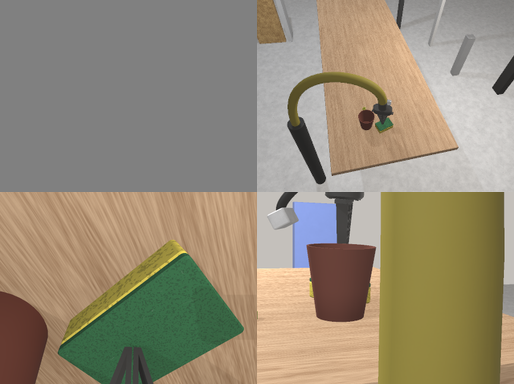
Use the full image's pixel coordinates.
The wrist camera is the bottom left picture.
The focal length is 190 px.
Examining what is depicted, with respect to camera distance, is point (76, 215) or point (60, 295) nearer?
point (76, 215)

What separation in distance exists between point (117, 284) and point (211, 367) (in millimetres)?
112

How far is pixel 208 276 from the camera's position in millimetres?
123

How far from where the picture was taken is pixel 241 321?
0.141 m

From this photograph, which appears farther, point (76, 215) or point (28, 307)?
point (28, 307)

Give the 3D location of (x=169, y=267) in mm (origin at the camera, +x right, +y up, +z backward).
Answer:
(18, 9, -87)

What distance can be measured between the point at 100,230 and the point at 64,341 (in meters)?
0.068

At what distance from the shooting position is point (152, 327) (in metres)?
0.101

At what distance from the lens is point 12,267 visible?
117 millimetres

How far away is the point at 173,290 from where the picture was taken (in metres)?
0.091

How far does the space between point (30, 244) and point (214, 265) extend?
0.362 feet

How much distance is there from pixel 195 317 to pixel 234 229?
56 millimetres

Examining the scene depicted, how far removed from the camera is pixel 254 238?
0.112 metres

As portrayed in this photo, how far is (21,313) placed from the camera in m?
0.117

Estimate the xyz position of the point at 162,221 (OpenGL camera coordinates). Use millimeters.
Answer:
(19, 37, -107)

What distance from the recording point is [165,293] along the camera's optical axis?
92mm
